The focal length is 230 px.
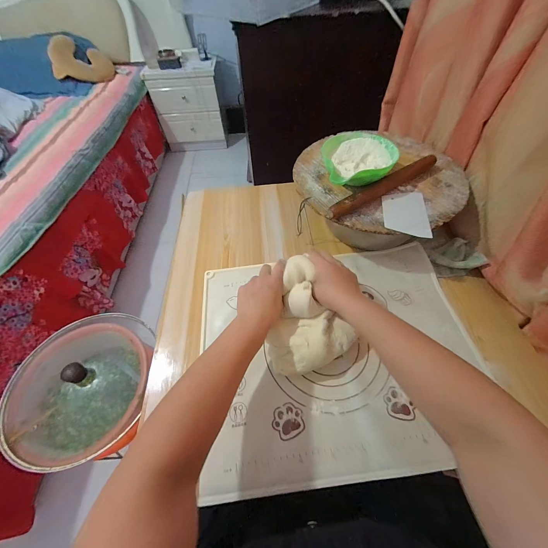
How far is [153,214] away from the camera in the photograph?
1.470 m

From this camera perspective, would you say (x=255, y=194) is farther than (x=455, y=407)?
Yes

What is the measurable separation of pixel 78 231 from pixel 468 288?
4.272ft

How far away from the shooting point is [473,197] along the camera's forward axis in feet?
1.695

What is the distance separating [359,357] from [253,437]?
0.732ft

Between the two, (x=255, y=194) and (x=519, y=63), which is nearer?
(x=519, y=63)

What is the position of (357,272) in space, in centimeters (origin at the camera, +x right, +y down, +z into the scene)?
(19.2, -0.3, 53.6)

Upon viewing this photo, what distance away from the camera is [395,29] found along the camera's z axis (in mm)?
665

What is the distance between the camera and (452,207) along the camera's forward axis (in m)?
0.455

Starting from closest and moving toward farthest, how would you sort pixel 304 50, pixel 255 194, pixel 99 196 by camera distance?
1. pixel 255 194
2. pixel 304 50
3. pixel 99 196

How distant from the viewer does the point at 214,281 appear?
21.17 inches

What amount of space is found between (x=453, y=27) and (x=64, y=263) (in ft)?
4.338

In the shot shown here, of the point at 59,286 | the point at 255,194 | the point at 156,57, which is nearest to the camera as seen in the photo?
the point at 255,194

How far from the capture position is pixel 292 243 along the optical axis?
1.944ft

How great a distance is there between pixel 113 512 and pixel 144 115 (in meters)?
1.911

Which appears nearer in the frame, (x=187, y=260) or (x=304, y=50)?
(x=187, y=260)

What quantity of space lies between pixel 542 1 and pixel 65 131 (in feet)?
5.022

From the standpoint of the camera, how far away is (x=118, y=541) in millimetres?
168

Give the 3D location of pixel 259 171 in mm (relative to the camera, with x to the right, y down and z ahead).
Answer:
(-70, -482, 1099)

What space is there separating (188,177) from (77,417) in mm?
1562

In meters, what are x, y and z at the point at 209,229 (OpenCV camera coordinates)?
(-0.173, -0.119, 0.630)

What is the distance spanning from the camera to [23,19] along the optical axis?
145.0 centimetres

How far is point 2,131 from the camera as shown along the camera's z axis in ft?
3.104
